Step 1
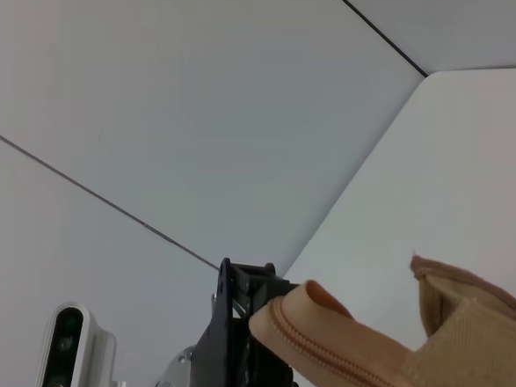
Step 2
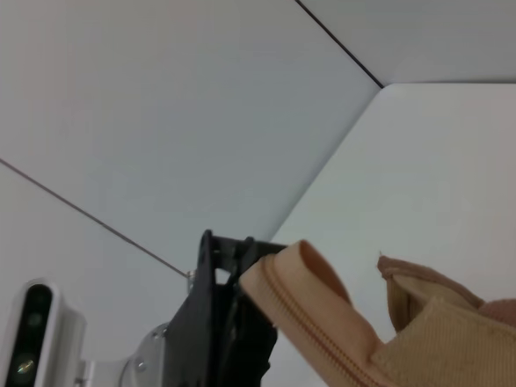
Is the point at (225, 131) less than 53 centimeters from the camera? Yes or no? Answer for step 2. No.
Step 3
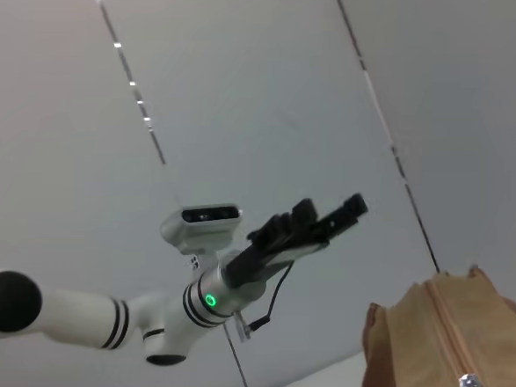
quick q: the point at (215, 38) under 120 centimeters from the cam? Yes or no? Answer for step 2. Yes.
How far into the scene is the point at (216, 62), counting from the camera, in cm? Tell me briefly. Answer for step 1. Maybe 70.2 centimeters.
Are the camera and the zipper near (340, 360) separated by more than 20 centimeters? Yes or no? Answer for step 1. No.
